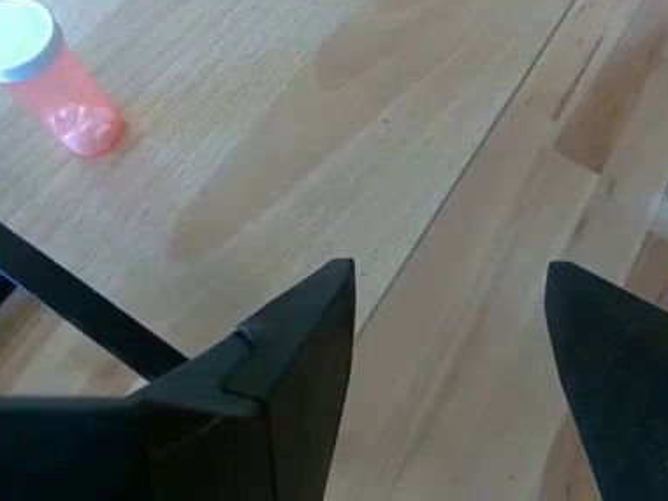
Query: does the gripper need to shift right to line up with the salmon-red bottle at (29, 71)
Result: no
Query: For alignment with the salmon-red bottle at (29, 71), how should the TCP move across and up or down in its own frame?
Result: left by 12.2 cm and up by 3.2 cm
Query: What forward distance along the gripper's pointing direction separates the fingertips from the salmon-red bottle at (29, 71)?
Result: roughly 7.0 cm
